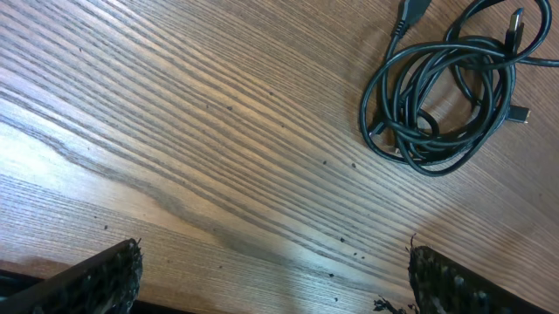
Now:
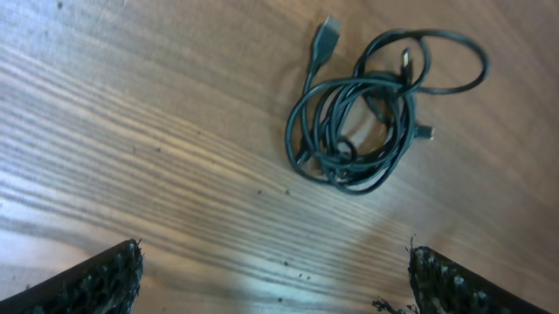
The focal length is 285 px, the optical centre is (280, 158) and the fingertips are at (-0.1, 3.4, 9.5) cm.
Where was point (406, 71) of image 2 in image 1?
[514, 37]
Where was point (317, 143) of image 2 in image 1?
[395, 114]
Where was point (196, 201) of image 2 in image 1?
[262, 164]
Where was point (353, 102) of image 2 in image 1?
[441, 72]
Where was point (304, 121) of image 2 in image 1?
[383, 90]
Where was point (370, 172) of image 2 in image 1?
[447, 153]
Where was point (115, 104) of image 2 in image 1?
[194, 57]
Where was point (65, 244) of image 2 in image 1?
[138, 192]
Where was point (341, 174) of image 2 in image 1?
[415, 151]
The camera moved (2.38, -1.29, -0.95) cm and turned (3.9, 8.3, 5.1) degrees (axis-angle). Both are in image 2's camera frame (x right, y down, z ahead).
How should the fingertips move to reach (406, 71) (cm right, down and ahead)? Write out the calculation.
In image 1: (514, 37)
Lens distortion: small
Corrected for the turn = (514, 37) rotated by (-3.9, -8.3, -5.1) degrees = (438, 53)
Shift in x = 438 - 406 = 32 px
Pixels from centre = 438 - 280 = 158 px
Depth = (focal length · move right - pixels from centre · move ahead) / shift = (285 · 2.38 - 158 · (-0.95)) / 32 = (678.3 - (-150.1)) / 32 = 828.4 / 32 = 25.9 cm
Right of the camera ≈ 11.6 cm
Down from the camera ≈ -8.0 cm
Offset = (right, down, depth) - fingertips = (11.6, -8.0, 25.9) - (-0.1, 3.4, 9.5) = (11.7, -11.4, 16.4) cm
Between the fingers? no
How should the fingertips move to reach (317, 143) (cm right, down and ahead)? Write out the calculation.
In image 1: (395, 114)
Lens distortion: small
Corrected for the turn = (395, 114) rotated by (-3.9, -8.3, -5.1) degrees = (345, 127)
Shift in x = 345 - 317 = 28 px
Pixels from centre = 345 - 280 = 65 px
Depth = (focal length · move right - pixels from centre · move ahead) / shift = (285 · 2.38 - 65 · (-0.95)) / 28 = (678.3 - (-61.75)) / 28 = 740.05 / 28 = 26.4 cm
Right of the camera = (x - centre x) · depth / focal length = (317 - 280) · 26.4 / 285 = 3.4 cm
Down from the camera = (y - centre y) · depth / focal length = (143 - 158) · 26.4 / 285 = -1.4 cm
Offset = (right, down, depth) - fingertips = (3.4, -1.4, 26.4) - (-0.1, 3.4, 9.5) = (3.5, -4.8, 16.9) cm
Between the fingers? no
